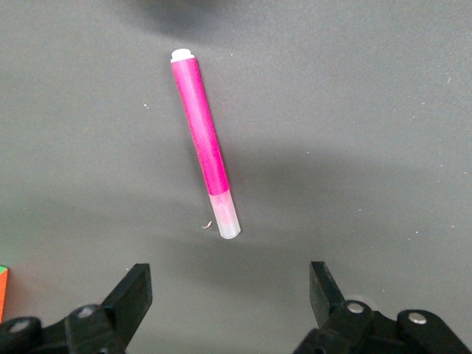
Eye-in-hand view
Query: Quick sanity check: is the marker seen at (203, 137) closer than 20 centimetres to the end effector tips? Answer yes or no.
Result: yes
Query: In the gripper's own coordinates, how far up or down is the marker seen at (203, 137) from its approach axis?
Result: up by 8.1 centimetres
